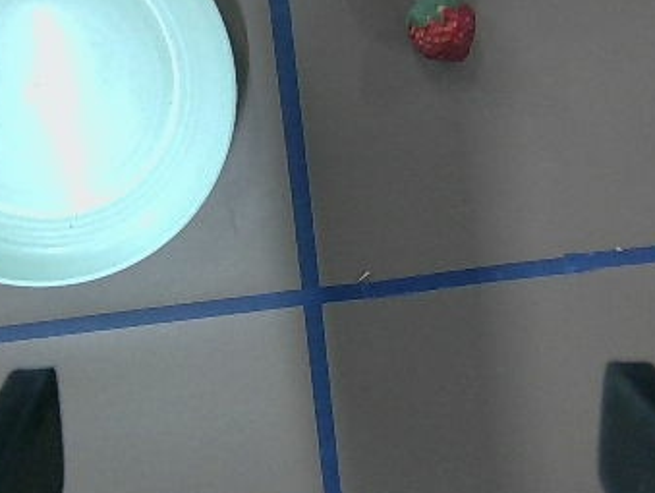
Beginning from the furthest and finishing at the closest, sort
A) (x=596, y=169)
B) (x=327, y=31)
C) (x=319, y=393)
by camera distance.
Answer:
(x=319, y=393) > (x=596, y=169) > (x=327, y=31)

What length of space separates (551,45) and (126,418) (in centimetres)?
30.5

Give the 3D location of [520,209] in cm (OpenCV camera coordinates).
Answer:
(10.1, -2.0, 48.5)

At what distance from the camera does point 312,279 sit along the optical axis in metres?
0.490

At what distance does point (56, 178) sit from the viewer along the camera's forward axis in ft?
1.471

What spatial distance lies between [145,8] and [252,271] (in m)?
0.150

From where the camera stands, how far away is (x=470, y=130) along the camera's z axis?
1.528ft

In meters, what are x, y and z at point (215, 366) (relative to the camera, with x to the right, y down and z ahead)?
(-0.062, 0.066, 0.505)

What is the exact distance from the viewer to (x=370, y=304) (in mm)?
498

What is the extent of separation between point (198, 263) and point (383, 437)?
15.0 cm

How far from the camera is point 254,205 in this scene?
1.545 ft

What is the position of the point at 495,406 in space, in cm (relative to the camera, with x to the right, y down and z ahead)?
(9.5, 9.0, 53.0)

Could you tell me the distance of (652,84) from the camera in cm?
46.4

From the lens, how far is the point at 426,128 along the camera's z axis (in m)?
0.463

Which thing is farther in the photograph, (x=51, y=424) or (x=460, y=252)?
(x=460, y=252)

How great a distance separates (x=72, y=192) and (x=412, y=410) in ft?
0.743

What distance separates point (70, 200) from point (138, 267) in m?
0.053

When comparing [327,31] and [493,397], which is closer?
[327,31]

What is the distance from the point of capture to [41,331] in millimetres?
488

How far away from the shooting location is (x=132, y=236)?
1.486 feet

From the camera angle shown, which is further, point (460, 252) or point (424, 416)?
point (424, 416)

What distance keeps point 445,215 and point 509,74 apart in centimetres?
8.0

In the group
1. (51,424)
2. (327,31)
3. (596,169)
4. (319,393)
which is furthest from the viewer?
(319,393)
